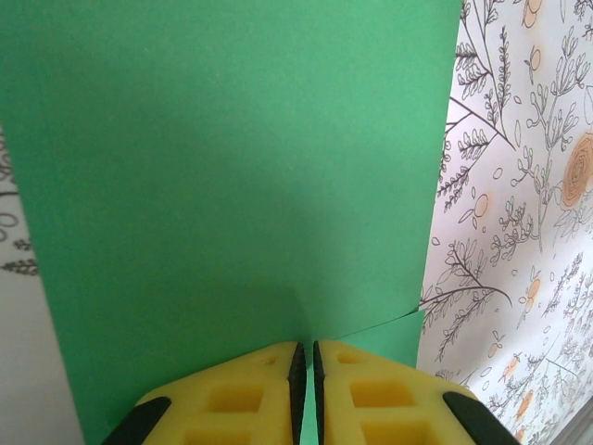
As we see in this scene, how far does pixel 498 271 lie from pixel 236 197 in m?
0.135

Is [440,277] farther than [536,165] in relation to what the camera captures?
No

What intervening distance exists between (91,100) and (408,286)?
0.099m

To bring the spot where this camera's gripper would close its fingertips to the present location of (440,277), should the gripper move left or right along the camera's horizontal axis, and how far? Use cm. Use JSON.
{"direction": "right", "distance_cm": 4.8}

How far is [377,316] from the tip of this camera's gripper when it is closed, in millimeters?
28

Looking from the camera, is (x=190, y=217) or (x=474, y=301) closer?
(x=190, y=217)

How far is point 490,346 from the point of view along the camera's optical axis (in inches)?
6.94

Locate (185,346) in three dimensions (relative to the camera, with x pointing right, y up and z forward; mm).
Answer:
(-23, -25, 72)

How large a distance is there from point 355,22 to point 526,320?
0.638ft

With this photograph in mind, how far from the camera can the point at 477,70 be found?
0.355 feet

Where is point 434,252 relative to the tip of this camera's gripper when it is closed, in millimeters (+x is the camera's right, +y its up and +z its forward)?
(43, 24, 27)

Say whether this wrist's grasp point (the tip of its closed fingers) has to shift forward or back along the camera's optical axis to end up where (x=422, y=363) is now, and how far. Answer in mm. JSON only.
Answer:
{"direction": "forward", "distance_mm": 44}

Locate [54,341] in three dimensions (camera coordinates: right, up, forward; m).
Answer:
(-0.040, -0.019, 0.058)

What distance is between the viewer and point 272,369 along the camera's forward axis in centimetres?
7.3

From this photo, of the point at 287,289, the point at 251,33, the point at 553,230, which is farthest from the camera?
the point at 553,230

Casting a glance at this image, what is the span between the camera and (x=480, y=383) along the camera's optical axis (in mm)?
181

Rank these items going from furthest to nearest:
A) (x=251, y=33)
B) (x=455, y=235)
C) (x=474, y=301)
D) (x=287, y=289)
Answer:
1. (x=474, y=301)
2. (x=455, y=235)
3. (x=287, y=289)
4. (x=251, y=33)

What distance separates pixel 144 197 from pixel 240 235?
0.020 meters

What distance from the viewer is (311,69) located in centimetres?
7.3

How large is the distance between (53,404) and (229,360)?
1.28 inches

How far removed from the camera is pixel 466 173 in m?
0.120

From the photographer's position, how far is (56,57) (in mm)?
48

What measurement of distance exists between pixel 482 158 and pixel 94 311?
12.2 cm

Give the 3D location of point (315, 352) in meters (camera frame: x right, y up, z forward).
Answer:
(0.004, -0.030, 0.082)

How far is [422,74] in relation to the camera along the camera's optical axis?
9.3 centimetres

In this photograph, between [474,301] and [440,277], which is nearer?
[440,277]

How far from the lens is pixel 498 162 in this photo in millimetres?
131
